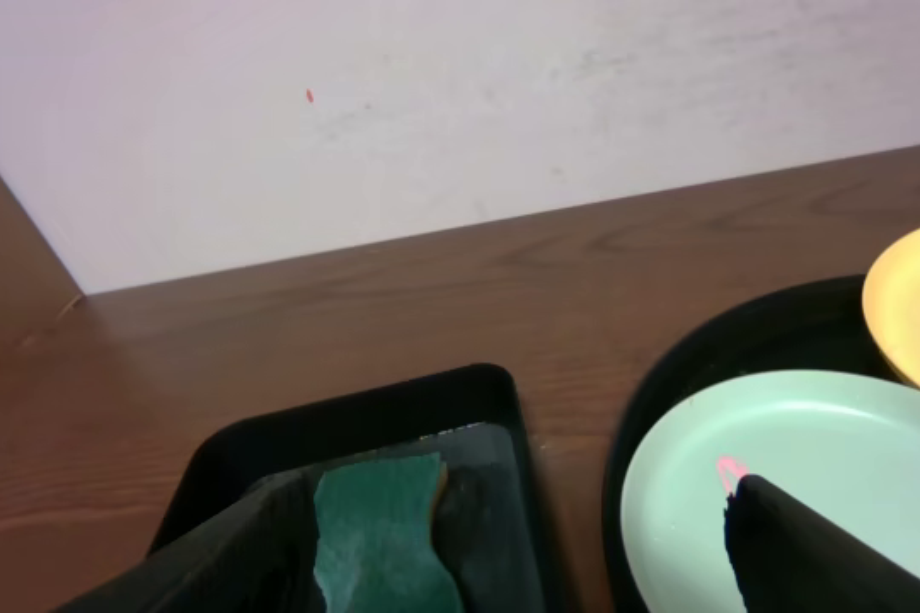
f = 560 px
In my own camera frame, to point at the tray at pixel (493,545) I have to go down.
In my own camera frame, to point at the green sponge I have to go down.
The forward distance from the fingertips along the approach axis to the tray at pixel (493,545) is 12.1 centimetres.
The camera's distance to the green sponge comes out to 24.1 centimetres.
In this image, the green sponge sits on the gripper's left.
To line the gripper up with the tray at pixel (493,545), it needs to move 1.4 centimetres left.
